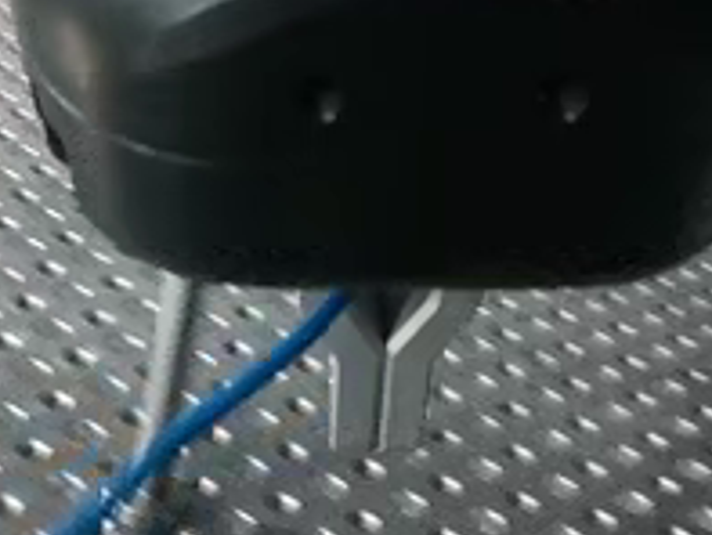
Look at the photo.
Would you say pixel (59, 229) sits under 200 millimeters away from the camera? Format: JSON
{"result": false}
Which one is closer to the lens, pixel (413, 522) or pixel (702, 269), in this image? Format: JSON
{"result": "pixel (413, 522)"}
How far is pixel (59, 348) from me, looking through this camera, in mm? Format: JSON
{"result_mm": 286}
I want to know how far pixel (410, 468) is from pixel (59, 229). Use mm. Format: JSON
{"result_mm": 138}
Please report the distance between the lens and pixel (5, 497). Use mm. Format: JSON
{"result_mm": 235}
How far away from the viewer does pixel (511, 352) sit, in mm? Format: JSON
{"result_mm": 337}
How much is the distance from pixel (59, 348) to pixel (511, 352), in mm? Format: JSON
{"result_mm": 136}
